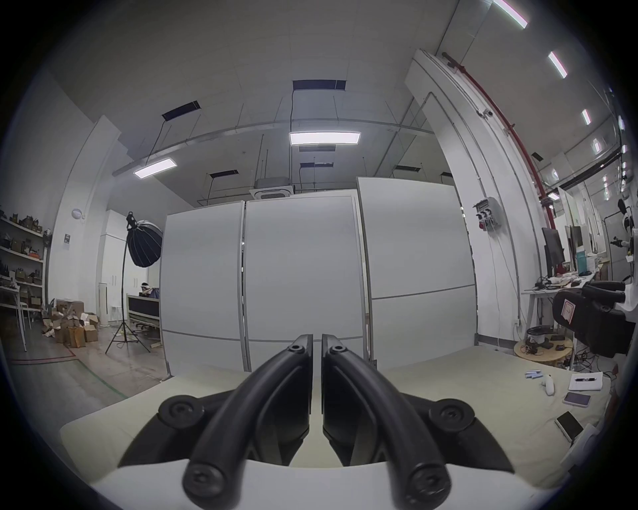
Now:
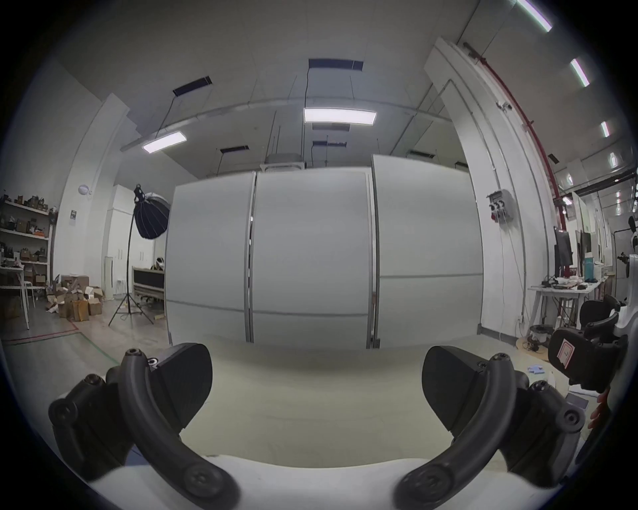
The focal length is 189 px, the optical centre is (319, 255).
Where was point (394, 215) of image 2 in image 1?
[383, 236]
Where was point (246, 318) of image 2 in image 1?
[242, 347]
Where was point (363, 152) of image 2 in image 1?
[349, 171]
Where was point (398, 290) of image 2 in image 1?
[391, 309]
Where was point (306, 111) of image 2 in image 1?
[292, 134]
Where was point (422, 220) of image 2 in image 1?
[410, 238]
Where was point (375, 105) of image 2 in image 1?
[360, 124]
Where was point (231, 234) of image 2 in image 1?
[223, 264]
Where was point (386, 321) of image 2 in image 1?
[382, 341]
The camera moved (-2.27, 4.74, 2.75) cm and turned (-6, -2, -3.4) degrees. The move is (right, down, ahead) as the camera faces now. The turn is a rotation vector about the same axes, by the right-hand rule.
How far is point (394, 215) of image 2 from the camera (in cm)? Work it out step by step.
Match in image 1: (383, 236)
Lens distortion: small
With the camera's turn undone = (383, 236) rotated by (6, 2, 3.4) degrees = (393, 220)
Shift in y = 220 - 215 = 5 px, too small to triangulate
Estimated depth ≈ 151.7 cm
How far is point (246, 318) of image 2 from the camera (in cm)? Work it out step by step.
Match in image 1: (242, 347)
Lens distortion: too large to triangulate
Estimated depth ≈ 149.9 cm
